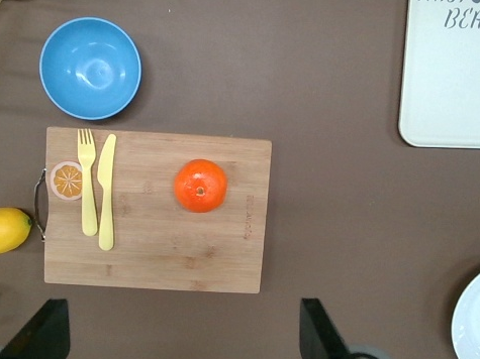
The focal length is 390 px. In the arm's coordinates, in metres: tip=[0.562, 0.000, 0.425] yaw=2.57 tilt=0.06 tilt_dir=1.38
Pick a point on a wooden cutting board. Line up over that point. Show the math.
Wooden cutting board: pixel (170, 248)
Spot straight below the gripper: (197, 167)
Gap right in the picture ~ -0.045 m
Gap up in the picture ~ -0.130 m
Picture right, in the arm's axes = (cos(yaw), sin(yaw)) = (cos(2.57), sin(2.57)) = (-0.841, 0.541)
Picture up, in the arm's axes = (-sin(yaw), cos(yaw)) = (-0.541, -0.841)
Move = gap right * picture right + gap up * picture up = -0.045 * (-0.841, 0.541) + (-0.130) * (-0.541, -0.841) = (0.108, 0.085) m
Goal = tip + move = (0.562, 0.000) + (0.108, 0.085) = (0.670, 0.085) m
Distance to move = sqrt(0.108**2 + 0.085**2) = 0.137 m
Lined up to begin with (within 0.02 m)? 0.137 >= 0.02, so no
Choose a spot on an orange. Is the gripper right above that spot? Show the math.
Orange: pixel (201, 181)
Spot straight below the gripper: (197, 167)
Gap right in the picture ~ 0.005 m
Gap up in the picture ~ -0.017 m
Picture right, in the arm's axes = (cos(yaw), sin(yaw)) = (cos(2.57), sin(2.57)) = (-0.841, 0.541)
Picture up, in the arm's axes = (-sin(yaw), cos(yaw)) = (-0.541, -0.841)
Move = gap right * picture right + gap up * picture up = 0.005 * (-0.841, 0.541) + (-0.017) * (-0.541, -0.841) = (0.005, 0.017) m
Goal = tip + move = (0.562, 0.000) + (0.005, 0.017) = (0.567, 0.017) m
Distance to move = sqrt(0.005**2 + 0.017**2) = 0.018 m
Lined up (within 0.02 m)? 0.018 < 0.02, so yes
